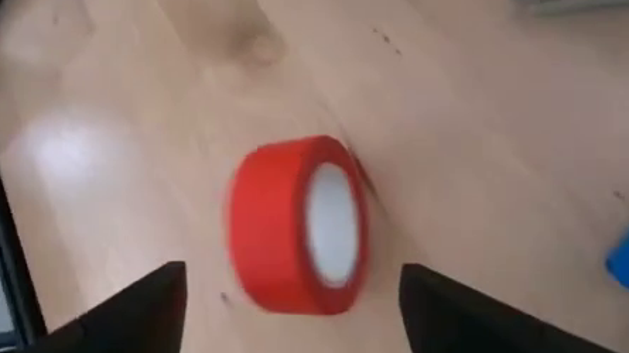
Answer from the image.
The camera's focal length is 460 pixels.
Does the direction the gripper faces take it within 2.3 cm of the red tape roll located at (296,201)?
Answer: Yes.
